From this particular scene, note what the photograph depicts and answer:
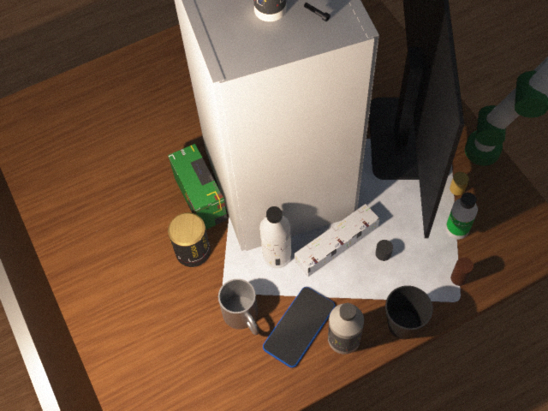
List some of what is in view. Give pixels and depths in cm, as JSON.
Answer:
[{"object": "mug", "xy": [239, 300], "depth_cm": 155.1}]

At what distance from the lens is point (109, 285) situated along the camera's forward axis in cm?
158.2

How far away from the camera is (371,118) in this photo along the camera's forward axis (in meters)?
1.747

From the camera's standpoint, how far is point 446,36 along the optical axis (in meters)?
1.240

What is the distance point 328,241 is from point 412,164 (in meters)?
0.278

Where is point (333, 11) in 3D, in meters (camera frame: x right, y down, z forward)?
(0.091, -0.297, 1.170)

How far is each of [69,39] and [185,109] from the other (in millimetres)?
1136

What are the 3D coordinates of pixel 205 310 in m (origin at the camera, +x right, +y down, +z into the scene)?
(-0.138, 0.212, 1.548)

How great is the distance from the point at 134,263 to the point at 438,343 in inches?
37.97

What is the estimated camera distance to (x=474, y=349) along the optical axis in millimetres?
2132

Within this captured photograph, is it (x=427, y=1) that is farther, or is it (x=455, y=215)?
(x=455, y=215)

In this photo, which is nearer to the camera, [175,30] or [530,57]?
[175,30]

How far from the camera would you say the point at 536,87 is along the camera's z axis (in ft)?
4.560

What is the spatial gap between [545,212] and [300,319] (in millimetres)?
575

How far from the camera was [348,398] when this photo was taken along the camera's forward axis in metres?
2.079

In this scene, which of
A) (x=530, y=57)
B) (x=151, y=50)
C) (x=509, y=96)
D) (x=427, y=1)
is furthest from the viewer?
(x=530, y=57)

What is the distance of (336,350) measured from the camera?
1487 millimetres

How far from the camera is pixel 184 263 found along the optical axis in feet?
5.182
